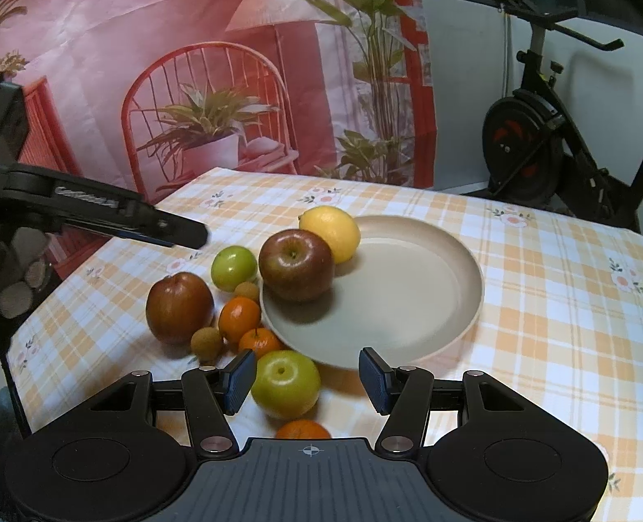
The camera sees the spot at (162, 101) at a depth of 55.7 centimetres.
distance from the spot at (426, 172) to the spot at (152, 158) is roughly 86.0 centimetres
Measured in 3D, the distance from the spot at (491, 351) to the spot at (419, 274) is 10.3 centimetres.
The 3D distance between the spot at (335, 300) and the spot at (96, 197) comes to 20.9 centimetres.
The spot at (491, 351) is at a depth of 20.7 centimetres.
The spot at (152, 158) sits 61.6 centimetres from the camera.
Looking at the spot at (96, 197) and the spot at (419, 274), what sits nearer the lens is the spot at (96, 197).
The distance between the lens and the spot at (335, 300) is 27.4 centimetres.
